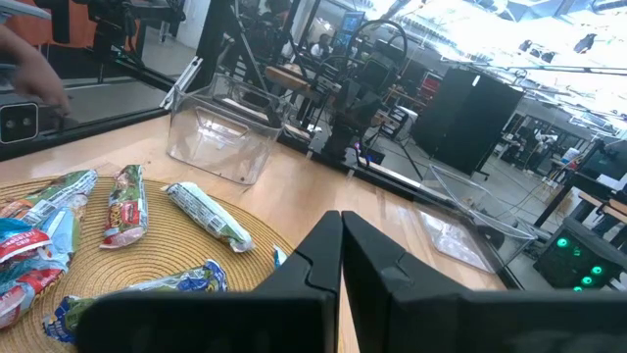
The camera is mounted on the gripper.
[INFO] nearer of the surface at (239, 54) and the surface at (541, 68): surface at (239, 54)
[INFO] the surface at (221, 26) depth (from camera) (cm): 71
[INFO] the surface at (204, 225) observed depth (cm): 36
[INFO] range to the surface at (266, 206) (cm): 48
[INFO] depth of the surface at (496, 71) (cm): 468
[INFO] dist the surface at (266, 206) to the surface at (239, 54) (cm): 43
